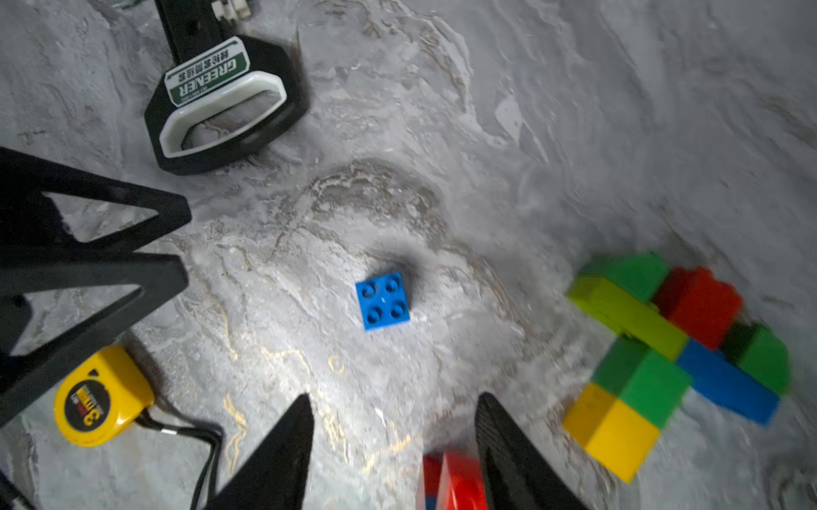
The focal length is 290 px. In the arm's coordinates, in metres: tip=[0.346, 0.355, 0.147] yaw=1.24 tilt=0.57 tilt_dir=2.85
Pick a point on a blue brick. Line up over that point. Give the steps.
Blue brick: pixel (381, 293)
Where the gripper would land: (401, 337)
Offset right in the image ~ -0.014 m
Offset up in the image ~ 0.034 m
Image right, in the arm's axes = (cos(yaw), sin(yaw)) = (cos(1.24), sin(1.24)) = (0.325, 0.946)
Image up, in the arm's axes = (-sin(yaw), cos(yaw)) = (-0.946, 0.325)
Move = offset right * image right + offset up * image up = -0.014 * (0.325, 0.946) + 0.034 * (-0.946, 0.325) = (-0.037, -0.002) m
Target = tip + move = (0.346, 0.355) + (-0.037, -0.002) = (0.309, 0.353) m
Length of the move = sqrt((-0.037)**2 + (-0.002)**2) = 0.037 m
Lined up before moving (within 0.02 m)? 0.037 >= 0.02, so no
